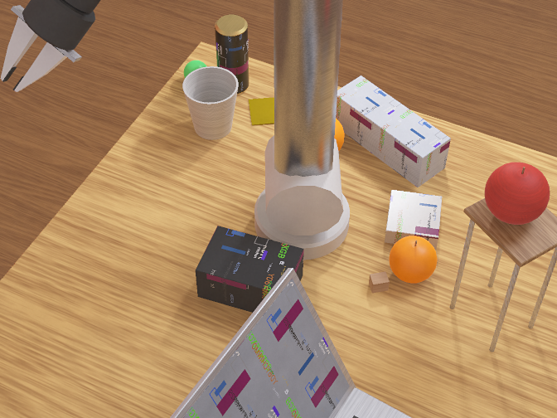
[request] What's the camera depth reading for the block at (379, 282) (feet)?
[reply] 5
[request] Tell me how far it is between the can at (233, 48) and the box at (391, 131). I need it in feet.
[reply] 1
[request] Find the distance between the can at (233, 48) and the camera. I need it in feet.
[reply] 5
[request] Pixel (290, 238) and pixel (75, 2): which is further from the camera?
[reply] pixel (290, 238)
